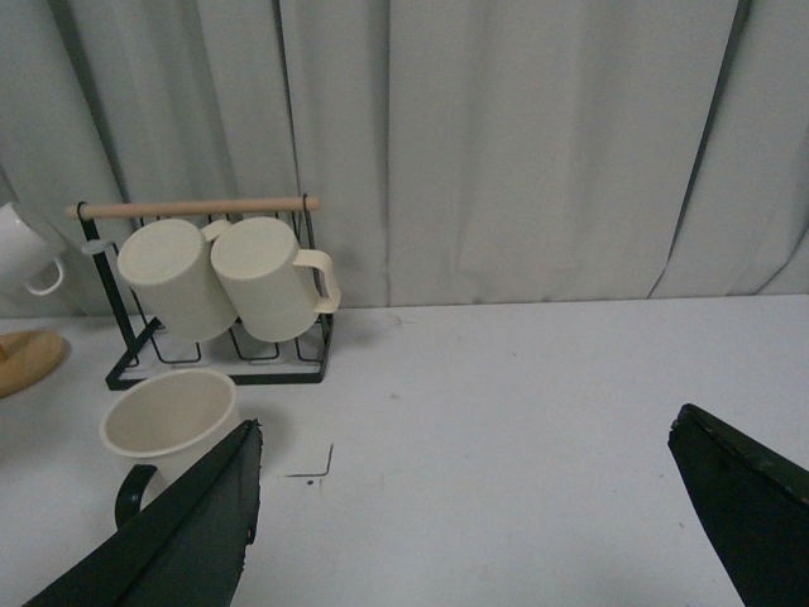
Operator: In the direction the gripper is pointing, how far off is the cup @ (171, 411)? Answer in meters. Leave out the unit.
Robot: 0.233
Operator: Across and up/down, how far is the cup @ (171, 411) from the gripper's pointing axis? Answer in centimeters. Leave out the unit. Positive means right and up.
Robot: (-19.8, -20.5)
